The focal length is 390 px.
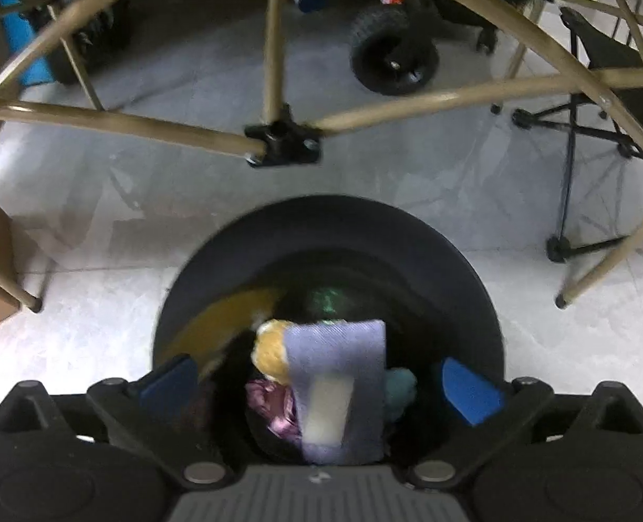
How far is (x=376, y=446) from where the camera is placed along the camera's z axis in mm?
353

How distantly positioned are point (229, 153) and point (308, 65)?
0.637 metres

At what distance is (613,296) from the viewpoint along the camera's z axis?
551 mm

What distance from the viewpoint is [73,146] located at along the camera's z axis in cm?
66.1

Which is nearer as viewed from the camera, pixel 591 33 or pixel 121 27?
pixel 591 33

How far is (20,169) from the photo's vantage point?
63.7 cm

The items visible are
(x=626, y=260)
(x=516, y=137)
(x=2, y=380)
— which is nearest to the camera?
(x=2, y=380)

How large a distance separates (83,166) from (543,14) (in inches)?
57.34

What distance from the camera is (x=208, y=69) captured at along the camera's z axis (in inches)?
30.08

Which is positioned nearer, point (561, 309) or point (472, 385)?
point (472, 385)

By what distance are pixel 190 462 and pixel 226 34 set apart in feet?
3.260

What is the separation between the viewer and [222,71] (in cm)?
75.9

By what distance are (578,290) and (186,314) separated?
0.526 metres

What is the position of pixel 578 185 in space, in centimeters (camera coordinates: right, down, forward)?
(51.7, -15.3, 65.8)

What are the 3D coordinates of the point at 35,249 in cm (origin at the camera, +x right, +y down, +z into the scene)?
(-50.2, -2.0, 55.6)

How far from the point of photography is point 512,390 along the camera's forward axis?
9.6 centimetres

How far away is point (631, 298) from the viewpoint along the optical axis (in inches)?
21.61

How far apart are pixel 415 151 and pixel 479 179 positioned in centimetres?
12.4

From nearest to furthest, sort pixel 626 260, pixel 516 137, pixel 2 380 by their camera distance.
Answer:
pixel 2 380
pixel 626 260
pixel 516 137

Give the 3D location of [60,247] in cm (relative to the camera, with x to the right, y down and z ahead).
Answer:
(-44.2, -2.4, 56.0)

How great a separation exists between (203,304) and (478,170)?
0.562 metres

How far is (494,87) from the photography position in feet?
0.695

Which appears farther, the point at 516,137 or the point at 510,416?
the point at 516,137
